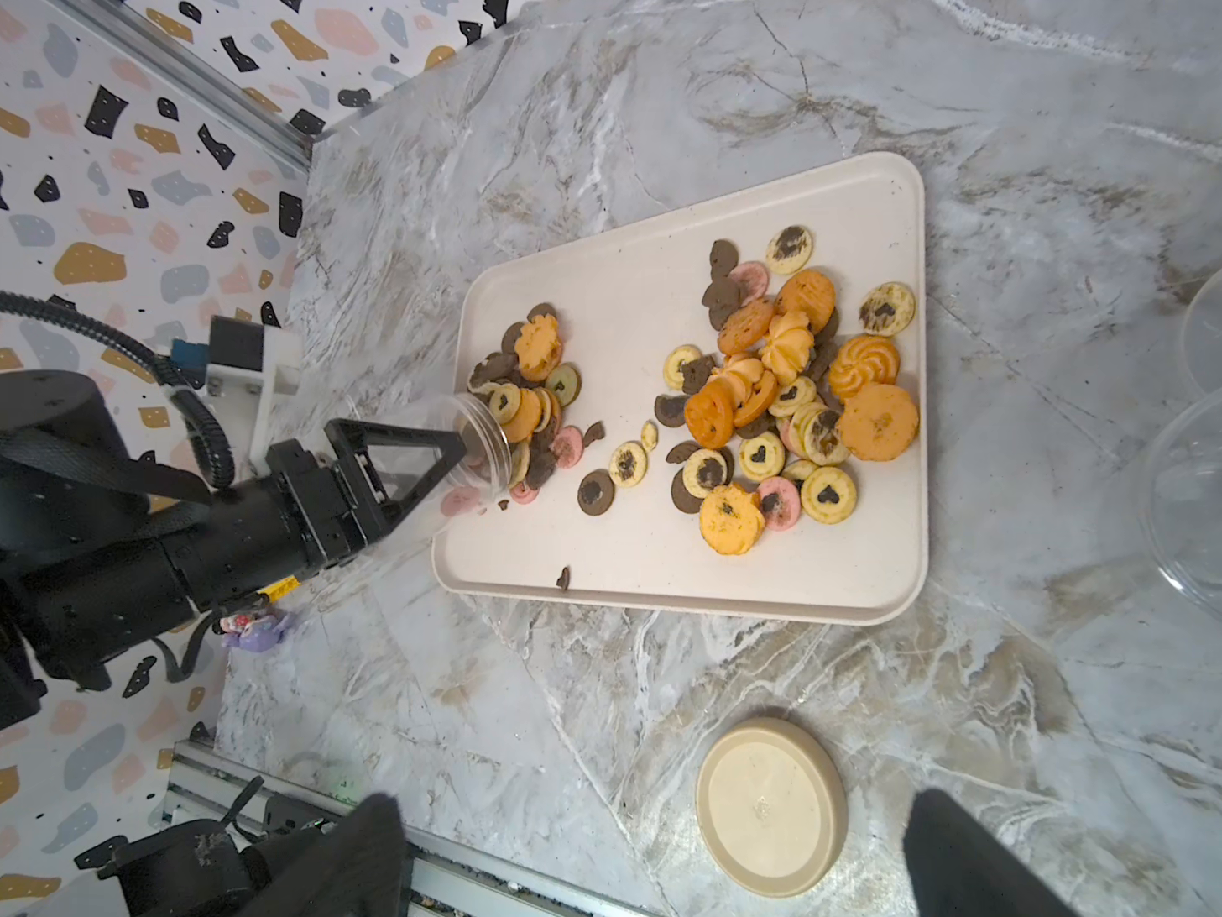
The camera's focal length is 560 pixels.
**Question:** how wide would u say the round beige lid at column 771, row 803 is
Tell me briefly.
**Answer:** 3.3 in

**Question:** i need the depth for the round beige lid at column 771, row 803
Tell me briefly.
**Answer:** Roughly 12.0 in.

